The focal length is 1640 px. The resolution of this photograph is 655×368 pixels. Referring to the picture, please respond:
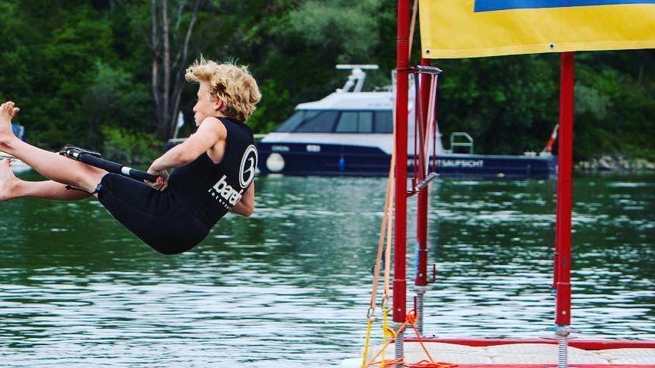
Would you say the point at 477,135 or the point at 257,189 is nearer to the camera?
the point at 257,189

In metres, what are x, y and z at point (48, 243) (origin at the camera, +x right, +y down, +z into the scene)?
(-4.46, 0.96, 26.32)

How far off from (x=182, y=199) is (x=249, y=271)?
12197 millimetres

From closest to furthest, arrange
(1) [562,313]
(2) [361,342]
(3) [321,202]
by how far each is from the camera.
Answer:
(1) [562,313] → (2) [361,342] → (3) [321,202]

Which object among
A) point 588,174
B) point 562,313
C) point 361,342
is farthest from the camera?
point 588,174

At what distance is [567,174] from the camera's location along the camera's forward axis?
9.25 meters

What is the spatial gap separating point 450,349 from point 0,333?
6.00m

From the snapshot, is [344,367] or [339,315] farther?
[339,315]

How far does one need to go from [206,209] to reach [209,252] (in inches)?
606

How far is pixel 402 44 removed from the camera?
30.3 ft

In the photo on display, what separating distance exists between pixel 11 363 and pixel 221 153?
4411 mm

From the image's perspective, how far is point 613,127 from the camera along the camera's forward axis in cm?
7497

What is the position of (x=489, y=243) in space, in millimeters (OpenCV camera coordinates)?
(2681, 980, 27224)

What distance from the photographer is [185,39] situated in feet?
238

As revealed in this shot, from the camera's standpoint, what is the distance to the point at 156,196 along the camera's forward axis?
974 cm

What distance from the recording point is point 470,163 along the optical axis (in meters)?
56.8

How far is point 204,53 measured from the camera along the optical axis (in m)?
73.8

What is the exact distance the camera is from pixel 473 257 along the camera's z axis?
24322mm

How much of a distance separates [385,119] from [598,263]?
33.2 meters

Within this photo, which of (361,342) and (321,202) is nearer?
(361,342)

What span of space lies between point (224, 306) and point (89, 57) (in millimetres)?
57224

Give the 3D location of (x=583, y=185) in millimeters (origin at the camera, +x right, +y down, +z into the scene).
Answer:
(8067, 49, 51796)

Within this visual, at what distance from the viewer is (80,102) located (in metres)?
71.5
